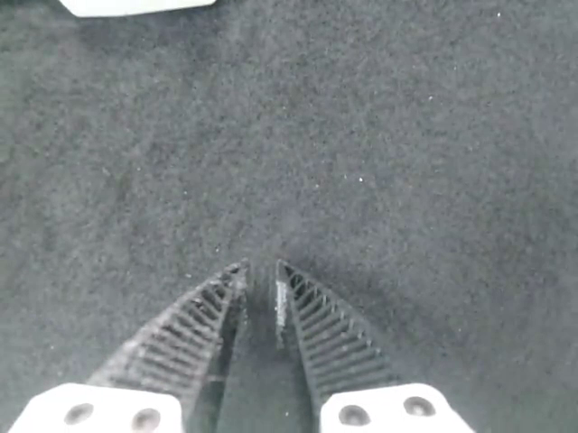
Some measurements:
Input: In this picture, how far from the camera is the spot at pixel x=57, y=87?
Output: about 14.2 centimetres
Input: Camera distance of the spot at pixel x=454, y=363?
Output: about 14.7 centimetres
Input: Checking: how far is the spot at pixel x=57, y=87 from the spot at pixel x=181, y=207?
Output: about 6.2 centimetres
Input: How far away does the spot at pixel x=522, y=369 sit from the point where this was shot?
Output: about 14.9 centimetres
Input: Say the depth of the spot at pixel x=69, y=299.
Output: about 13.1 centimetres
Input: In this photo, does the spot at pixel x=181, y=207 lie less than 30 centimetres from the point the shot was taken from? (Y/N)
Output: Y
